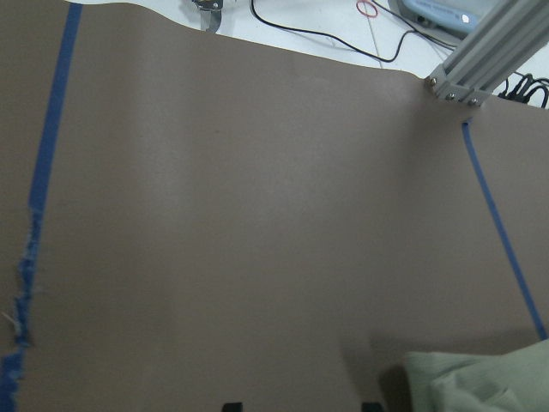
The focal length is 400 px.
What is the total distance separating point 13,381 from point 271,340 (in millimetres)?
149

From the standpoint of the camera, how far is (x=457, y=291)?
0.32 metres

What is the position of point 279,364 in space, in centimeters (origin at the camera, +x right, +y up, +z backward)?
(0.3, -10.2, -26.0)

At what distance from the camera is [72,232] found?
0.26m

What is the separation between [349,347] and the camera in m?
0.28

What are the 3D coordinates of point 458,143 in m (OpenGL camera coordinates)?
(0.190, 0.067, -0.413)

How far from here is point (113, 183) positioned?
284 millimetres

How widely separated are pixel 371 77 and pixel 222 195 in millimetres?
223

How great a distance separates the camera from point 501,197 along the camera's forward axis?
0.39 metres

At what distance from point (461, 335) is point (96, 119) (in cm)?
32.4

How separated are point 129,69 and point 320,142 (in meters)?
0.17

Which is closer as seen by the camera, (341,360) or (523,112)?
(341,360)

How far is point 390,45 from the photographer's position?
64.1cm

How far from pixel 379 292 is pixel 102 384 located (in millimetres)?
197

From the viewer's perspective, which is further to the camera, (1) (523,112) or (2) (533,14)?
(1) (523,112)

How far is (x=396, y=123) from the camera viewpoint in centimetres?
40.0

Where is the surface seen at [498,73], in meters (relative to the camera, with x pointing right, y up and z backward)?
(0.246, 0.148, -0.437)

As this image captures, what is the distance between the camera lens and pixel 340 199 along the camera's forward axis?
335 mm

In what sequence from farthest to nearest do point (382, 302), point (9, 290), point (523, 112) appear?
point (523, 112)
point (382, 302)
point (9, 290)

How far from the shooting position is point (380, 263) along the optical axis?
0.32m

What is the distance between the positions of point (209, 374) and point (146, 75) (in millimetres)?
243

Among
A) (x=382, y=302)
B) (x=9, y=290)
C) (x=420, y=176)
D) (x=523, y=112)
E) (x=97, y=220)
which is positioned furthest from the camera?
(x=523, y=112)

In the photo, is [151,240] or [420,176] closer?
[151,240]
